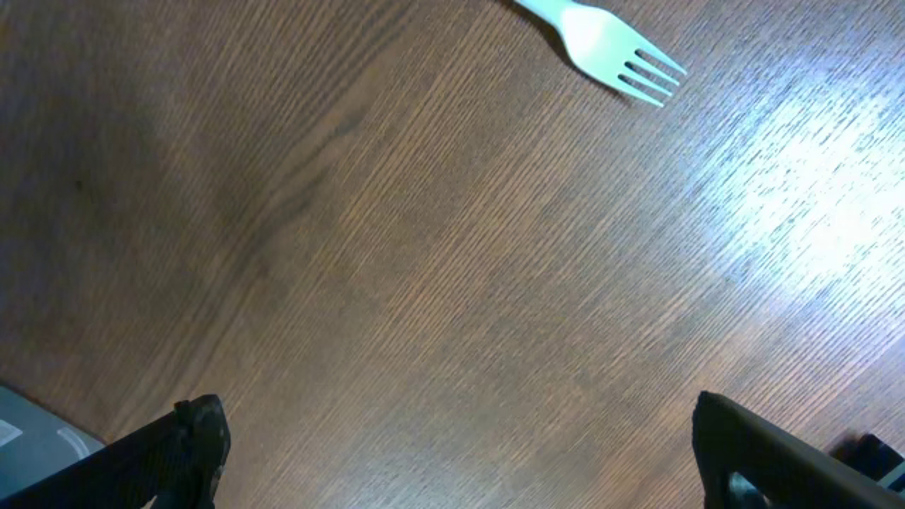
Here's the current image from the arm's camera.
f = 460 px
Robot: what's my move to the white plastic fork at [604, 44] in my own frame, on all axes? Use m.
0.069m to the right, 0.071m up, 0.154m forward

